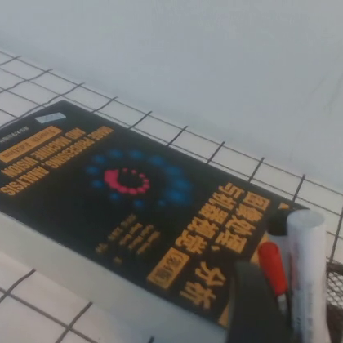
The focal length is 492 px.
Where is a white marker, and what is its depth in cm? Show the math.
Location: (308, 262)
Endpoints: (291, 290), (326, 289)
Size in pixels = √((326 − 291)² + (290 − 289)²) = 35 px
Physical size ≈ 1.5 cm
Depth = focal length × physical size ÷ size in pixels = 492 × 1.5 ÷ 35 = 21.1 cm
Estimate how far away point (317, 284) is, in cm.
20.7
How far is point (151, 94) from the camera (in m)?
0.59
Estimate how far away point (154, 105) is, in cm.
59.9
